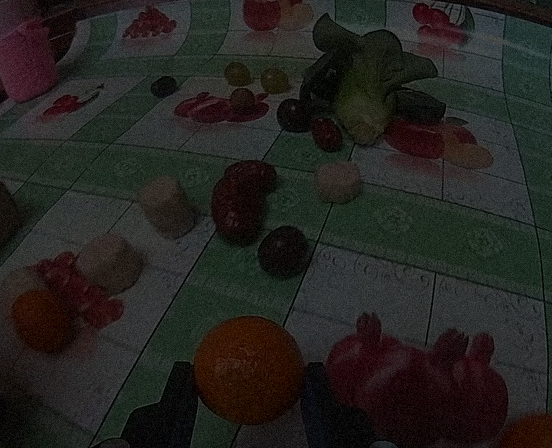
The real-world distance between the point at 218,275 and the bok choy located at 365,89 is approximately 6.9 inches.
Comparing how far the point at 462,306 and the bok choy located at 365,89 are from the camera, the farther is the bok choy located at 365,89.
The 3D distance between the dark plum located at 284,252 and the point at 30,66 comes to 17.2 inches.
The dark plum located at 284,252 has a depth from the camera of 7.6 inches.
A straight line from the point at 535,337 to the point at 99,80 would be 19.8 inches long.
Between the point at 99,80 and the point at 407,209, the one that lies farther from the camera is the point at 99,80.
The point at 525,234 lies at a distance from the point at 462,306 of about 3.1 inches.
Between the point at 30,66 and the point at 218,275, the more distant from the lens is the point at 30,66.
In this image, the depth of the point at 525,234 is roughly 8.6 inches.
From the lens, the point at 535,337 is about 6.6 inches away.
